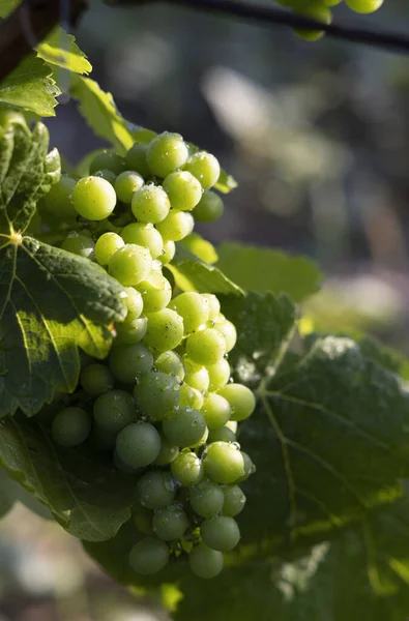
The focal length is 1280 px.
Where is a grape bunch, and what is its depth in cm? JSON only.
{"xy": [161, 356], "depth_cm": 37.7}
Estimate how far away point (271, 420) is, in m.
0.447
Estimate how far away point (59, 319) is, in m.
0.359
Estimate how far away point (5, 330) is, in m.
0.361
